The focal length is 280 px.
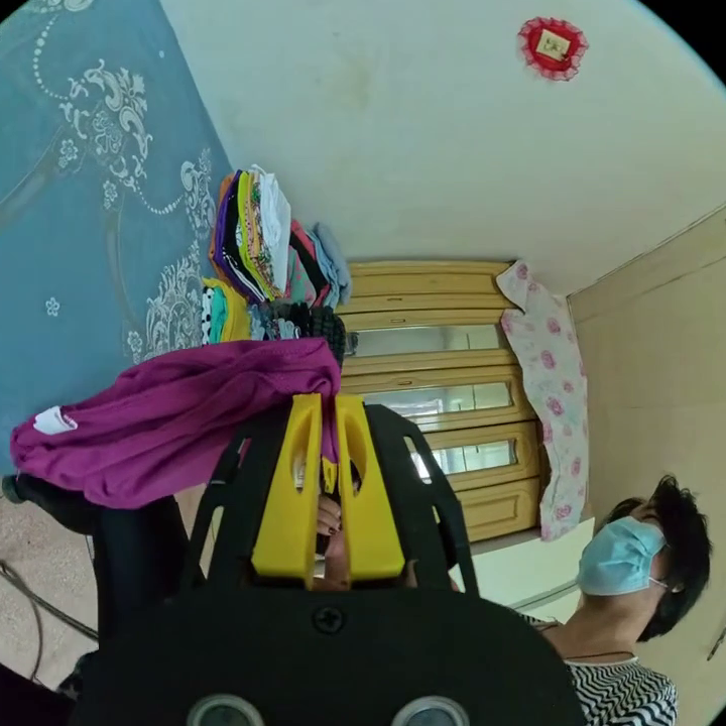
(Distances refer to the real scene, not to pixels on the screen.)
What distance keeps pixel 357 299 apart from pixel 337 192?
114.3cm

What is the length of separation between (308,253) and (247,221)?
925mm

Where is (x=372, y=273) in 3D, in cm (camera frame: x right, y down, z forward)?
(11.3, -94.9, 299.0)

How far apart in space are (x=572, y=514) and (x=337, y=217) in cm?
396.5

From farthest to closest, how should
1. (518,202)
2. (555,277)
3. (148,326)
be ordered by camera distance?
(555,277) > (518,202) > (148,326)

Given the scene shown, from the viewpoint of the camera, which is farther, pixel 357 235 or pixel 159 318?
pixel 357 235

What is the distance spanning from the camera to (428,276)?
3.04 metres

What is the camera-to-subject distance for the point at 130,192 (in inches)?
23.55

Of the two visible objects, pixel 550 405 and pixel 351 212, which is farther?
pixel 550 405

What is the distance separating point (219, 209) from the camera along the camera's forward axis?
1305 millimetres

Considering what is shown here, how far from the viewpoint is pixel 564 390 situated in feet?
9.40

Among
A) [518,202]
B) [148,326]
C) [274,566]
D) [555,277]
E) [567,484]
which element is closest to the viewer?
[274,566]

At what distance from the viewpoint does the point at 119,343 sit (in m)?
0.56

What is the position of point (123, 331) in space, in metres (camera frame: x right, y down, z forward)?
(-0.618, -0.109, 0.581)

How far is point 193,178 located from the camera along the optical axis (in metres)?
1.02

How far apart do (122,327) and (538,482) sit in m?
3.80

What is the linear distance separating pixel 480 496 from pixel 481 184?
9.796 feet

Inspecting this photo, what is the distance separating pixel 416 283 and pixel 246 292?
199.6 centimetres

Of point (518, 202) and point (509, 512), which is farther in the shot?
point (509, 512)

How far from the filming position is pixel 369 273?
2987 mm

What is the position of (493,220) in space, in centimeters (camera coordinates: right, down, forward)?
(124.9, -137.5, 243.0)

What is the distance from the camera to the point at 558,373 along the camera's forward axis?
2908 mm

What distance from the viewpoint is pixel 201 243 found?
1117 millimetres
